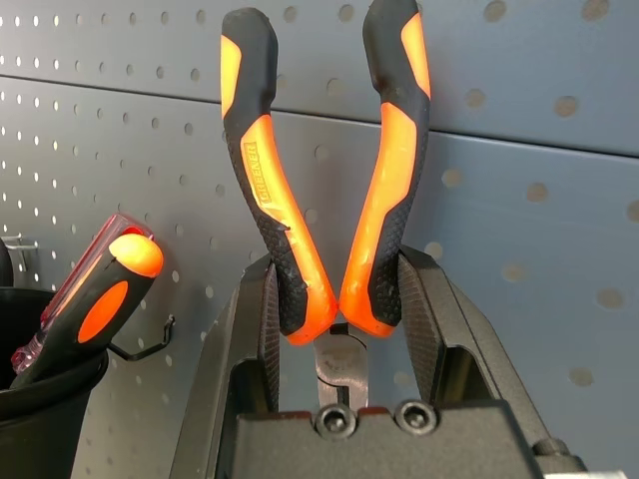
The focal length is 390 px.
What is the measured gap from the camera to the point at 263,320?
86 mm

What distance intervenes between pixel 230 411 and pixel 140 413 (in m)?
0.205

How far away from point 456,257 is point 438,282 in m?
0.050

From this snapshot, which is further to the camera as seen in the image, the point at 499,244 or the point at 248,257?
the point at 248,257

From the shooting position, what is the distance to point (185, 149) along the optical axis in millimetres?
208

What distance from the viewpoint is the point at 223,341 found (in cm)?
8.1

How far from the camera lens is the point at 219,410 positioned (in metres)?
0.067

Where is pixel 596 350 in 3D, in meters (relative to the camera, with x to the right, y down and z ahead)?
(0.087, 0.035, 0.120)

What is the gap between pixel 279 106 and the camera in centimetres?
17.2

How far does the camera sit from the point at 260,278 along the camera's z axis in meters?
0.099

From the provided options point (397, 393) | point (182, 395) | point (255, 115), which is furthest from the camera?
point (182, 395)

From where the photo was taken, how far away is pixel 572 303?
0.122 m

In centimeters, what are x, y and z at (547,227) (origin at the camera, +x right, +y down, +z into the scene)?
(7.3, -0.4, 12.3)

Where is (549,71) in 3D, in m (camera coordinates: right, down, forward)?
(0.072, -0.051, 0.119)

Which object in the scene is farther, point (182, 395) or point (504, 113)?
point (182, 395)

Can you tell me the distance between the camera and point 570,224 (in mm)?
120

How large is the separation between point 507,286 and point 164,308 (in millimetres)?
177

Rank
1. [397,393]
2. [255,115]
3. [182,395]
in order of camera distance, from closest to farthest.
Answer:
[255,115] < [397,393] < [182,395]

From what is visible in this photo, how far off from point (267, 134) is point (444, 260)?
0.078 meters

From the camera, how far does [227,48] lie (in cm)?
10.0

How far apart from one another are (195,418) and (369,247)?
0.057 m

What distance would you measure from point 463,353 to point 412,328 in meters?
0.022
